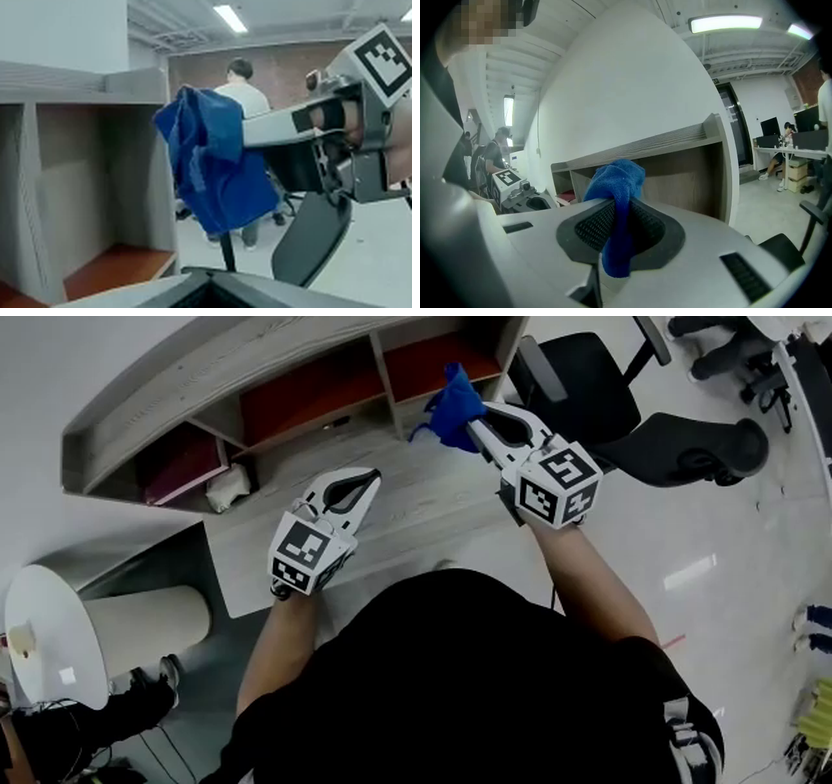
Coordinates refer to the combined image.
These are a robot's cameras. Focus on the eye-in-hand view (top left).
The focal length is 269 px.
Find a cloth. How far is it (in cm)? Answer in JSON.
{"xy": [212, 154], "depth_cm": 19.8}
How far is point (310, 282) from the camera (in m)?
0.729
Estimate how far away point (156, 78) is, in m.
0.442
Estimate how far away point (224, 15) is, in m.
3.688
